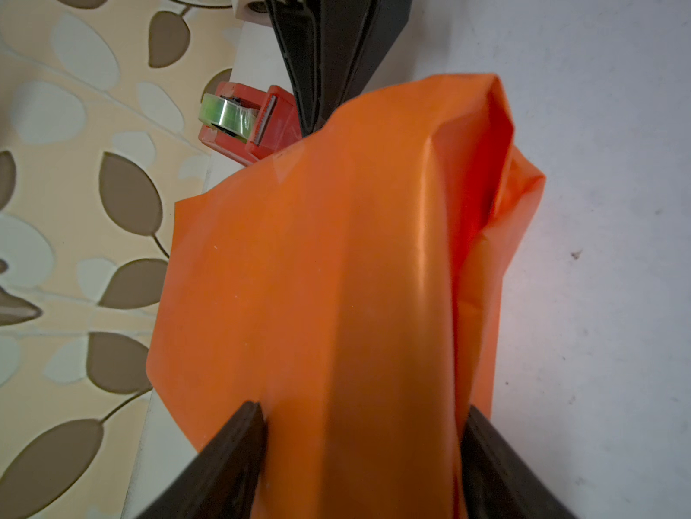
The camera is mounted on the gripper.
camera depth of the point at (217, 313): 14.7 cm.
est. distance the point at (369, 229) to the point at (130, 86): 54.8 cm.
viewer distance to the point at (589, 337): 10.1 cm.
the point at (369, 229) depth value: 8.2 cm.
